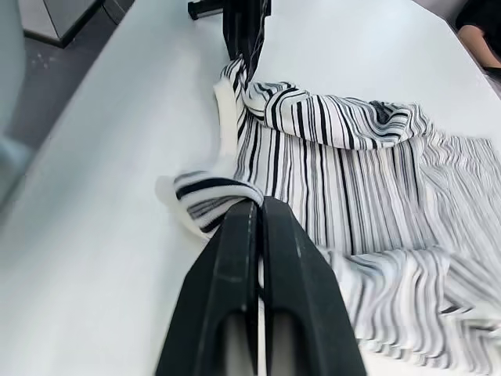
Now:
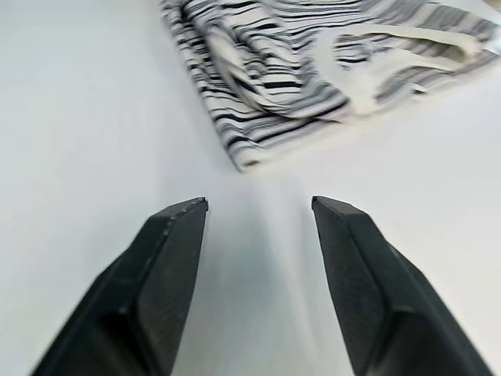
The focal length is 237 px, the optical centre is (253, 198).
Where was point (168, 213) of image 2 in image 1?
on the gripper
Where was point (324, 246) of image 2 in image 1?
on the gripper
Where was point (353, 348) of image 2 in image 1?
on the gripper
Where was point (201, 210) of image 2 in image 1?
on the gripper
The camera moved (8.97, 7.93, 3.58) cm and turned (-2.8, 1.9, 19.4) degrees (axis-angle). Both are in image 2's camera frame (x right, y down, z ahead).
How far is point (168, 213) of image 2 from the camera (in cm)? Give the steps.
Match in image 1: it moves with the camera, so can't triangulate
Depth by eye ≈ 7.6 cm
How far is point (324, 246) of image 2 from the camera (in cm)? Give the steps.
Match in image 1: it moves with the camera, so can't triangulate
Depth by eye ≈ 8.6 cm
